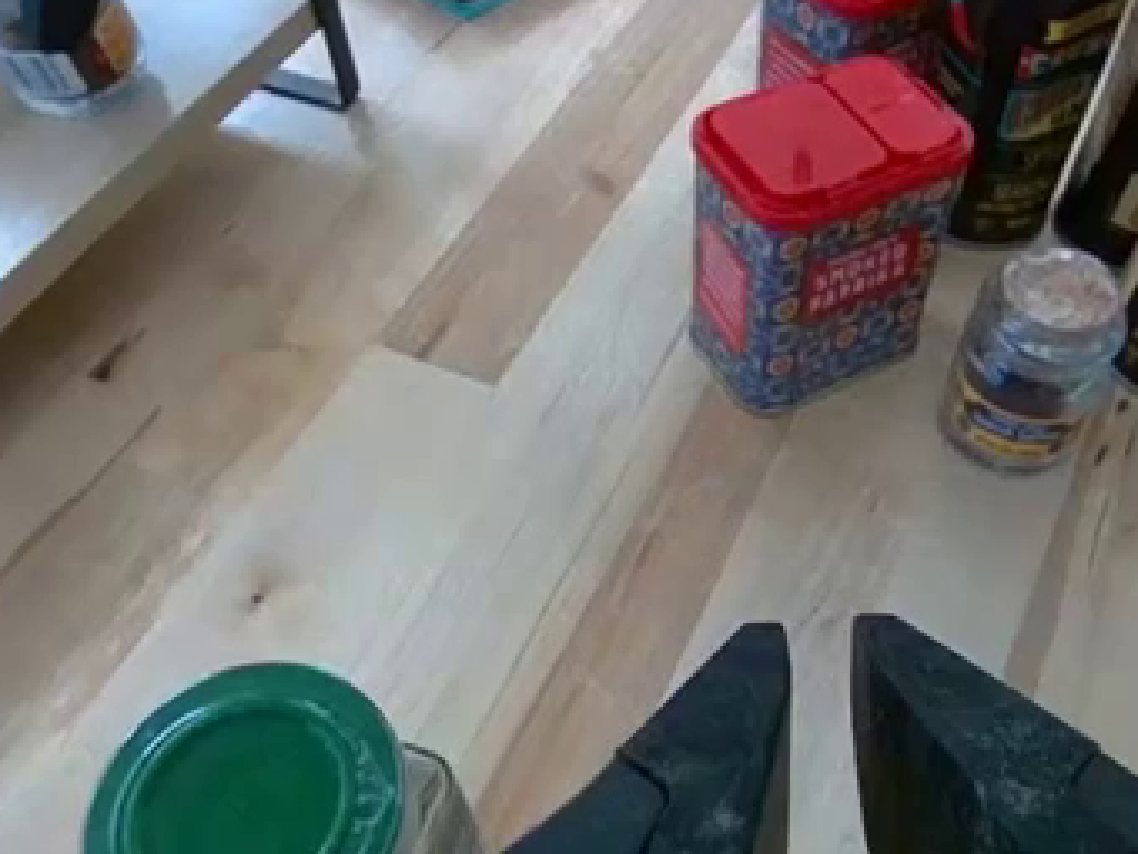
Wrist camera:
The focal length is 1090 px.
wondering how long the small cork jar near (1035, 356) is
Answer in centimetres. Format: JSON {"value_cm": 6.4}
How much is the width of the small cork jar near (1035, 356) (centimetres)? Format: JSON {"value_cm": 4.0}
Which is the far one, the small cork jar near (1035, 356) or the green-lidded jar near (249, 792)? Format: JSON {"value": "small cork jar"}
